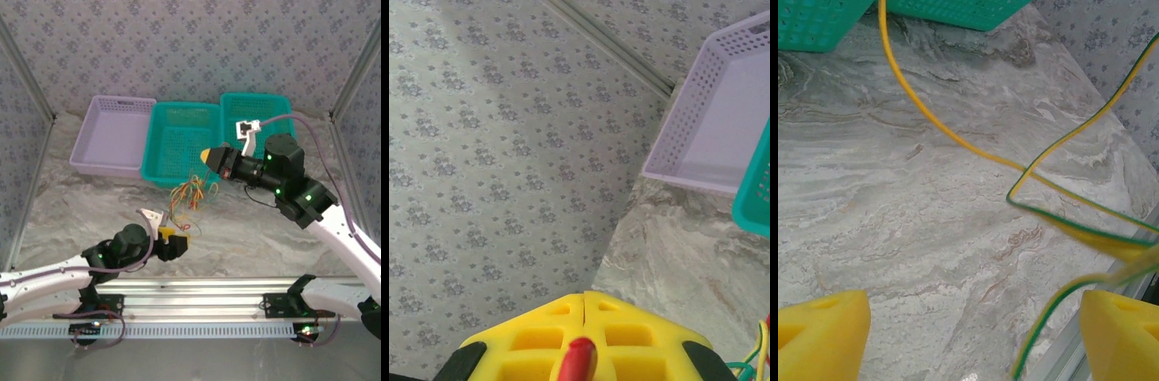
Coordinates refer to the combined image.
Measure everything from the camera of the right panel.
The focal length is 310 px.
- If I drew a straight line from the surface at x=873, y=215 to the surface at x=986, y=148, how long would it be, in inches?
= 5.9
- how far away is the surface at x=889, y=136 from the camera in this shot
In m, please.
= 0.262
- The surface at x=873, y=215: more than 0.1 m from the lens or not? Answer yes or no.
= yes
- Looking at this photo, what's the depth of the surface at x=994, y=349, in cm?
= 22.3
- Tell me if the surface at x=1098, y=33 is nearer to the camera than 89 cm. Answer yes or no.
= yes
